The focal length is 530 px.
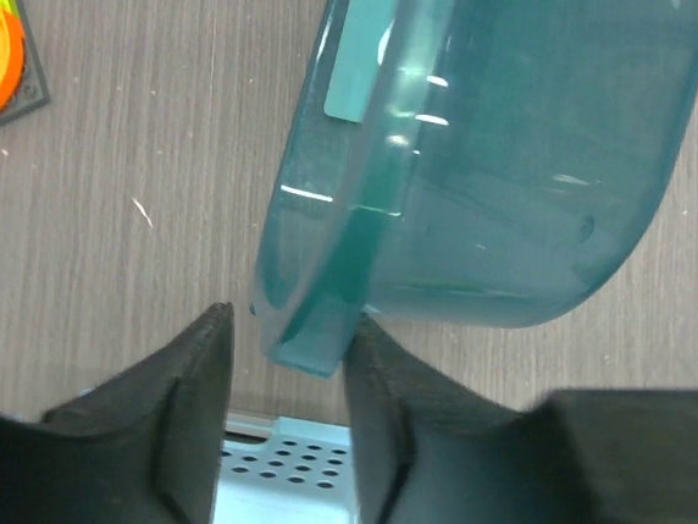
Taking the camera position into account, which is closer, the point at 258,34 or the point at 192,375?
the point at 192,375

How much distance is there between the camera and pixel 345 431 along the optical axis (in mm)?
319

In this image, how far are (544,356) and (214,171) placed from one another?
230mm

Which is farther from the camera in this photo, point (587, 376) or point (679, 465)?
point (587, 376)

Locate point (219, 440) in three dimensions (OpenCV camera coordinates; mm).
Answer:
(-31, 42, 122)

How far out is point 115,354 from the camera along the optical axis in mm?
341

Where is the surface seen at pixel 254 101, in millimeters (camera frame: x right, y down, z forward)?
(-62, -105, 340)

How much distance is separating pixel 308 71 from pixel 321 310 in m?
0.251

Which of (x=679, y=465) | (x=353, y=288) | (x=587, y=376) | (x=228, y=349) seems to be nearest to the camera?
(x=679, y=465)

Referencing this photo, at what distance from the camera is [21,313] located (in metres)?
0.351

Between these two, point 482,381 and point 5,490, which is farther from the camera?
point 482,381

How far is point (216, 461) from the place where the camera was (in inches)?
4.70

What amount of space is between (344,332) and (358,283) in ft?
0.051

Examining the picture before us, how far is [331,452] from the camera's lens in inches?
11.97

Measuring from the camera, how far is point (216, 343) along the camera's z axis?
0.382 ft

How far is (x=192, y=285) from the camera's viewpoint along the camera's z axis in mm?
337

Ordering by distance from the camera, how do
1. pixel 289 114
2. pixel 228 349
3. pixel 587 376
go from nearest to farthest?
pixel 228 349 → pixel 587 376 → pixel 289 114

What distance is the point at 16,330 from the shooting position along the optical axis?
351mm

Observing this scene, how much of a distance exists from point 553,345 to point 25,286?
34.8cm

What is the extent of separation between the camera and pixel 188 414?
87 mm

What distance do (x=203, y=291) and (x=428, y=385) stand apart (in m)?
0.268

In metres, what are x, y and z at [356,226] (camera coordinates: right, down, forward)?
(0.001, -0.007, 0.105)

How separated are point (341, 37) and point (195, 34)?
10.2cm
